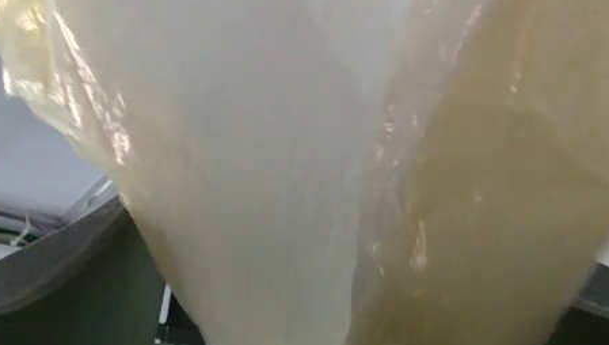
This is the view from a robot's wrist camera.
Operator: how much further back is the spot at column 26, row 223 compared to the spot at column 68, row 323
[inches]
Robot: 28.1 inches more distance.
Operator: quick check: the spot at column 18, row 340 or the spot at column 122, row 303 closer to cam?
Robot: It looks like the spot at column 18, row 340 is nearer.
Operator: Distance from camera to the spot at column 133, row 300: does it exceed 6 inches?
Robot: no
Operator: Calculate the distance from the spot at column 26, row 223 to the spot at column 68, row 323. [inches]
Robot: Around 31.3 inches.
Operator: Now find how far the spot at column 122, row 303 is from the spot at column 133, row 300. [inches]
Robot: Around 0.3 inches.
